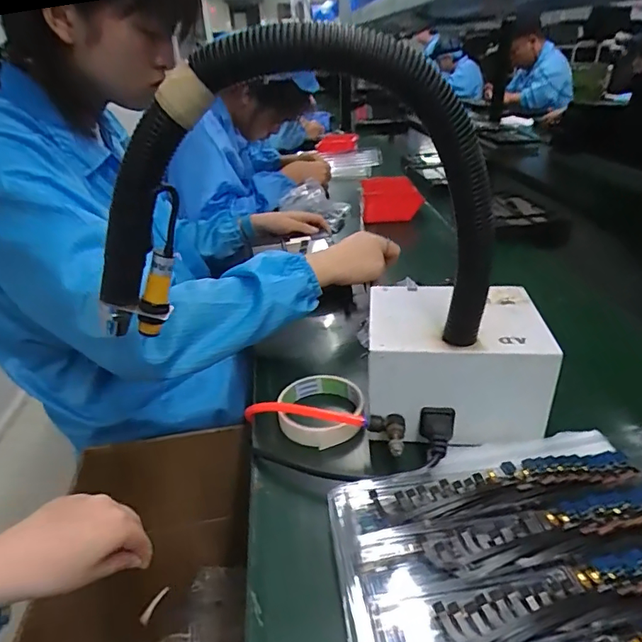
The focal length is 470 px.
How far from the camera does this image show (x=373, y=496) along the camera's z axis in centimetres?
35.7

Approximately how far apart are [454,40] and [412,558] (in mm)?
2418

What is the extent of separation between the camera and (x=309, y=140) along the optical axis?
1.439m

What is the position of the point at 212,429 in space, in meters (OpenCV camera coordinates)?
(-0.169, 0.169, 0.734)

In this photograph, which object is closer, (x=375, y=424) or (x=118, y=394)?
(x=375, y=424)

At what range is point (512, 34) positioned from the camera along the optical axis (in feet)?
4.636

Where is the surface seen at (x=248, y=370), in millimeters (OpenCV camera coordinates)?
(-117, 80, 758)

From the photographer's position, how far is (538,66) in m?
1.639

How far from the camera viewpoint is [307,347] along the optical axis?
2.080ft

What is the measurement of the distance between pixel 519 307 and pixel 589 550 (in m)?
0.202

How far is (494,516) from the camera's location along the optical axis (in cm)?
33.0

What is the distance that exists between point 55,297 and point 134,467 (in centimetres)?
32.8

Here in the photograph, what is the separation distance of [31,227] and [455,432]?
46.6 centimetres

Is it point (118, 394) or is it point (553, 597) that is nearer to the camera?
point (553, 597)

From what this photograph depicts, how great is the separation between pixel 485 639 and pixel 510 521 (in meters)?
0.082

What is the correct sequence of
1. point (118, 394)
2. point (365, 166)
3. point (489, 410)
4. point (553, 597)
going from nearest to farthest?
point (553, 597) < point (489, 410) < point (118, 394) < point (365, 166)

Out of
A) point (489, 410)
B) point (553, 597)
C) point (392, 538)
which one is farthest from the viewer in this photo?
point (489, 410)

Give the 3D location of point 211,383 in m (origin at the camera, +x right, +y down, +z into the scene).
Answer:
(-0.173, 0.099, 0.746)

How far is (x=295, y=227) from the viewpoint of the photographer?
2.777 feet

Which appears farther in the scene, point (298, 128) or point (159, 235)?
point (298, 128)

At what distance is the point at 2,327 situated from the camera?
64.9cm

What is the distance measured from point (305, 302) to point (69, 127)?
36.6 cm

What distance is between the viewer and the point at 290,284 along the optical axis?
513 millimetres
